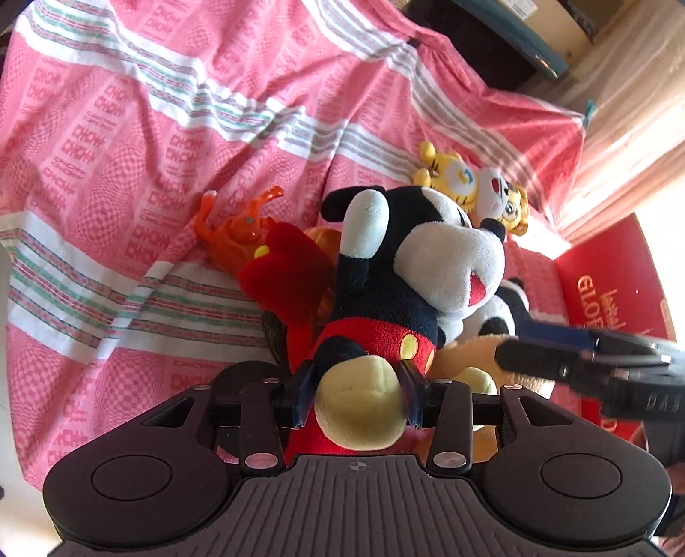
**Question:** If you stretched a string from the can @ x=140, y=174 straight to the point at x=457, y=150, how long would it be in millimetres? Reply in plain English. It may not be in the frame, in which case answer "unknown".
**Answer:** unknown

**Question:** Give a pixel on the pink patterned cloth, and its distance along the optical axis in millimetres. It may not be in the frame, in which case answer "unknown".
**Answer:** x=129, y=150, 215 mm

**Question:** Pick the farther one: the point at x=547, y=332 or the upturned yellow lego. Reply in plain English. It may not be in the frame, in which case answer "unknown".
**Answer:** unknown

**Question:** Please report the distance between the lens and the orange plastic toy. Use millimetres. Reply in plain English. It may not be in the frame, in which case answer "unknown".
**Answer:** Along the camera's viewing axis, the orange plastic toy is 244 mm out.

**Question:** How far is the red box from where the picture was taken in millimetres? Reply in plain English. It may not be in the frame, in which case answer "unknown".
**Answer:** The red box lies at roughly 510 mm from the camera.

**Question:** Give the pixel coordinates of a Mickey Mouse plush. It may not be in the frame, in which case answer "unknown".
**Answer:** x=403, y=274

